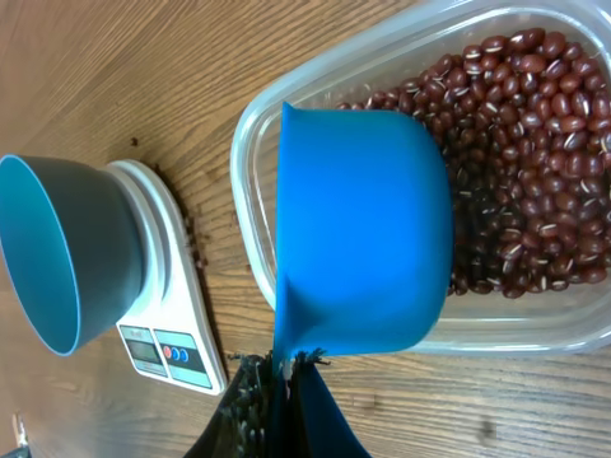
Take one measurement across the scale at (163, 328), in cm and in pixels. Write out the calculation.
Real size ≈ 22.0 cm
Edges: (119, 160), (180, 386)
Size in pixels = √((180 - 119)² + (386 - 160)²) = 234 px
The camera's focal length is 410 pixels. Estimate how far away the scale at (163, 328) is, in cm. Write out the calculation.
Depth = focal length · real size / size in pixels = 410 · 22.0 / 234 = 38.5 cm
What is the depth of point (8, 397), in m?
0.97
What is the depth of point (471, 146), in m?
0.15
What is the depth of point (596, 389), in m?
0.18
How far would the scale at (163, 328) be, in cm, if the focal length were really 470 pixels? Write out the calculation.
Depth = focal length · real size / size in pixels = 470 · 22.0 / 234 = 44.2 cm
